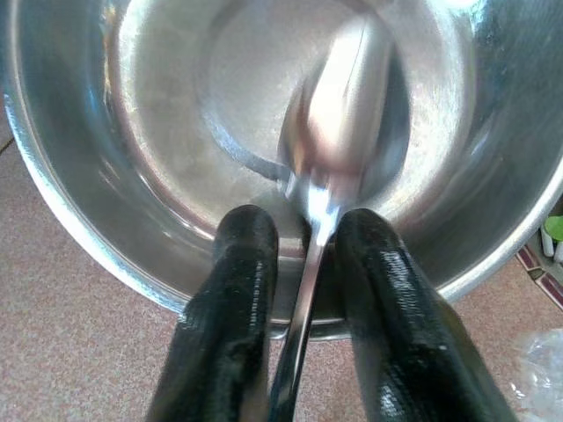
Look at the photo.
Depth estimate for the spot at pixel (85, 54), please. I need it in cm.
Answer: 13.3
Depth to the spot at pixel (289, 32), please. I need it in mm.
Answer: 140
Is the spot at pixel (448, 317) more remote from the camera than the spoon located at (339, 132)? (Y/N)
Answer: N
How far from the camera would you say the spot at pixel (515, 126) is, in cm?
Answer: 12.7
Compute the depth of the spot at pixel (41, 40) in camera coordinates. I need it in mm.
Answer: 119
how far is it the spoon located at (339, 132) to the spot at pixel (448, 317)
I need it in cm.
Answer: 6.4
